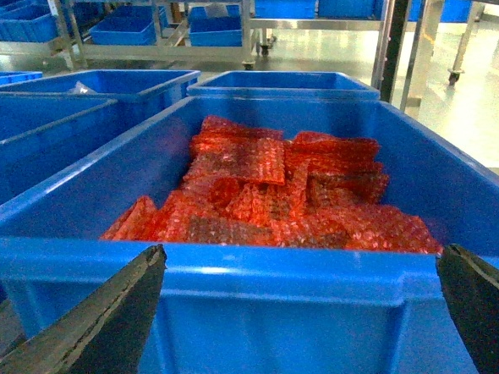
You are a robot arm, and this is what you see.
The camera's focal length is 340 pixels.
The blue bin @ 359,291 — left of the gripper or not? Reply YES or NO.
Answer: NO
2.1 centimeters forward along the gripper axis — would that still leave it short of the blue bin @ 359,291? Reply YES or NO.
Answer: YES
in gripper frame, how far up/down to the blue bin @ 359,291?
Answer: down by 5.5 centimeters
